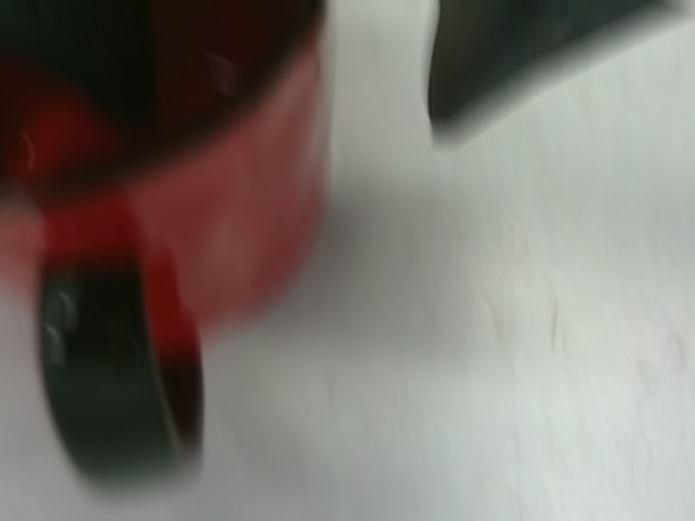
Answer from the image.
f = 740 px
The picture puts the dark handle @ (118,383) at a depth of 3.5 inches.
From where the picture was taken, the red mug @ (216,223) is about 4.5 inches away.
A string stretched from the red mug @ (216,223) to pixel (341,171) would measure 3.0 inches.
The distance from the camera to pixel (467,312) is 6.8 inches.
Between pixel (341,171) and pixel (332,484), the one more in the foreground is pixel (332,484).
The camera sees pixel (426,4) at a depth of 8.1 inches.
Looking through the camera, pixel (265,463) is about 6.2 inches away.
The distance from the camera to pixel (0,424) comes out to 6.3 inches.
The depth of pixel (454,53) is 4.8 inches.
